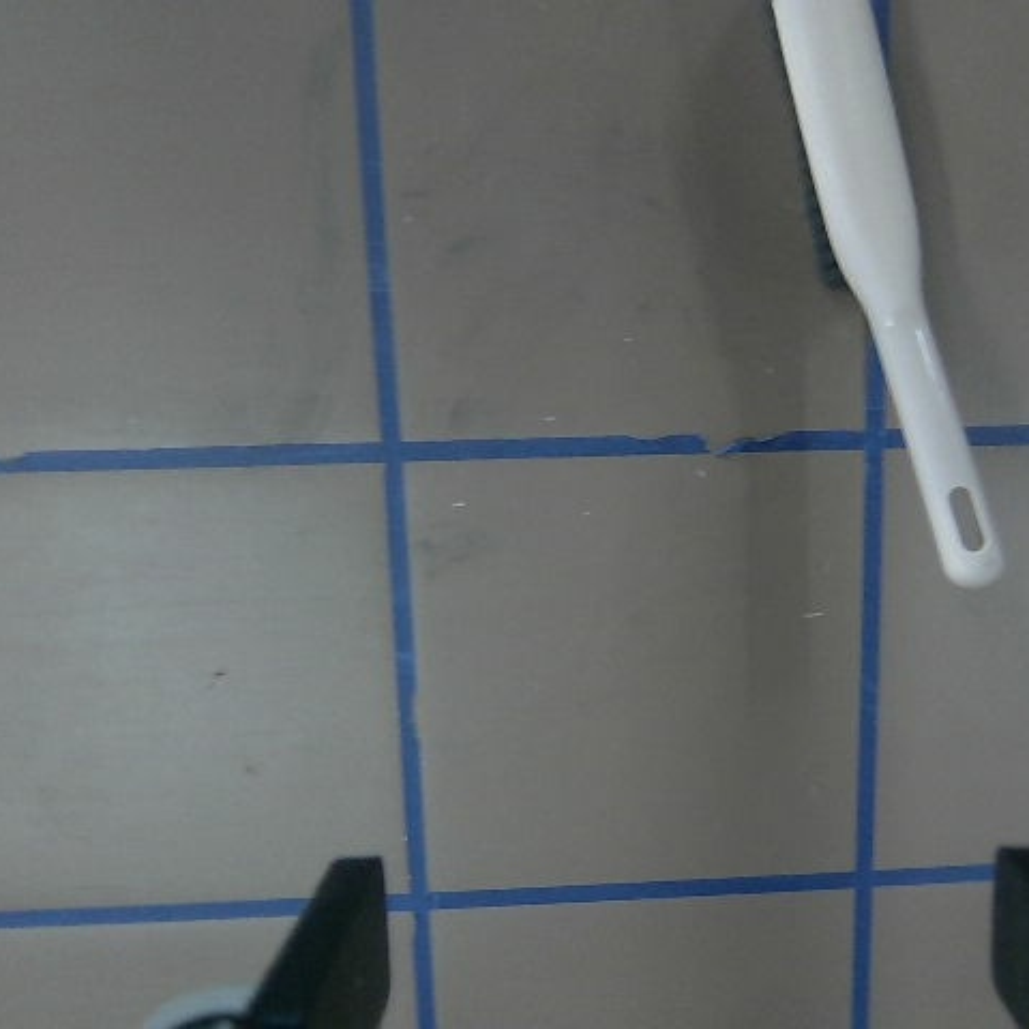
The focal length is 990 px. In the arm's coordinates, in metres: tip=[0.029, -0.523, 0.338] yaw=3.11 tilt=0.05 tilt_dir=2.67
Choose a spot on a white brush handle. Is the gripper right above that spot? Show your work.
White brush handle: at (828, 37)
Spot straight below the gripper: (605, 552)
Offset right in the image: about 0.094 m
Offset up in the image: about 0.226 m
Image right, in the arm's axes = (cos(yaw), sin(yaw)) = (cos(3.11), sin(3.11)) = (-1.000, 0.032)
Image up, in the arm's axes = (-sin(yaw), cos(yaw)) = (-0.032, -1.000)
Move = offset right * image right + offset up * image up = 0.094 * (-1.000, 0.032) + 0.226 * (-0.032, -1.000) = (-0.101, -0.223) m
Target = tip + move = (0.029, -0.523) + (-0.101, -0.223) = (-0.072, -0.746) m
Distance to move = sqrt((-0.101)^2 + (-0.223)^2) = 0.245 m
Lined up (within 0.02 m)? 0.245 >= 0.02, so no
